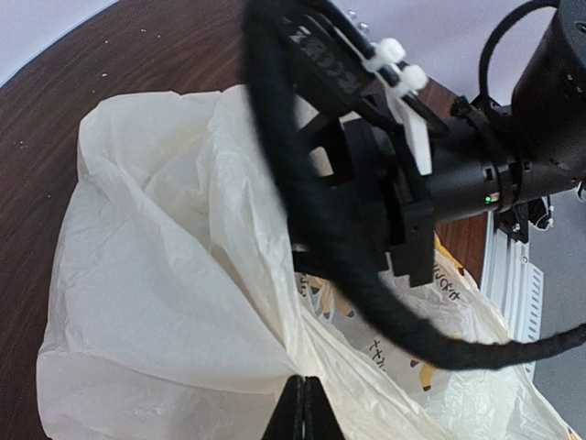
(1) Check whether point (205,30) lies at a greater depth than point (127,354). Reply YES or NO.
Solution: YES
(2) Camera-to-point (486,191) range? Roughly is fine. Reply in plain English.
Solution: 132mm, roughly.
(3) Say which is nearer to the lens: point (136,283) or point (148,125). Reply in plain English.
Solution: It's point (136,283).
